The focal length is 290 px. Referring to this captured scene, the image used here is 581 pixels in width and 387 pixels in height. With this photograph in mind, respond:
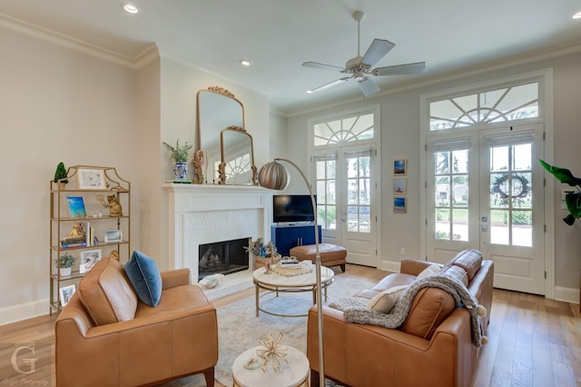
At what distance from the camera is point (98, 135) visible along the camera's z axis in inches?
147

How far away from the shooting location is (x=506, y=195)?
408cm

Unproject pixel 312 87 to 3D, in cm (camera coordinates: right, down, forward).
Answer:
(39, -186, 509)

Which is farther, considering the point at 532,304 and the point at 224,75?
the point at 224,75

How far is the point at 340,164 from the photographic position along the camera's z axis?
579cm

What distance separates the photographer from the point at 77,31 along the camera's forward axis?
10.8 ft

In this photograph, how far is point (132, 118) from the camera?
13.3ft

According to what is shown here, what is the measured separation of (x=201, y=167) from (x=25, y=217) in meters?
1.97

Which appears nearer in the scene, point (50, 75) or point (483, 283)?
point (483, 283)

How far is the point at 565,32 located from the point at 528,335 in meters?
3.38

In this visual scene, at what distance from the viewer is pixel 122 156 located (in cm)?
393

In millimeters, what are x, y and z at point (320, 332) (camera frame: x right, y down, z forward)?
(141, 646, 1345)

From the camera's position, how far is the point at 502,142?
4.09 meters

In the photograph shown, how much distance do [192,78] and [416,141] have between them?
3.65 metres

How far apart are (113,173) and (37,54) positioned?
1500 mm

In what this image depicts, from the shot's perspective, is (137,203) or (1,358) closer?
(1,358)

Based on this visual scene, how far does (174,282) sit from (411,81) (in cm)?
460

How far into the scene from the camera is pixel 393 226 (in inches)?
202

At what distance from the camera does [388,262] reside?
5184 millimetres

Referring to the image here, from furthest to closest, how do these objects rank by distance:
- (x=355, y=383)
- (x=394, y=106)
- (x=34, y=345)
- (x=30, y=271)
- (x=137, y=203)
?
(x=394, y=106) > (x=137, y=203) > (x=30, y=271) > (x=34, y=345) > (x=355, y=383)

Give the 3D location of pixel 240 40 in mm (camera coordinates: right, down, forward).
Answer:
(-610, -1851, 3512)

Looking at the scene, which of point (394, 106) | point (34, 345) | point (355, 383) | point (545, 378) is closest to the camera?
point (355, 383)

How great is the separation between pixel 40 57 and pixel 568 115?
21.0ft
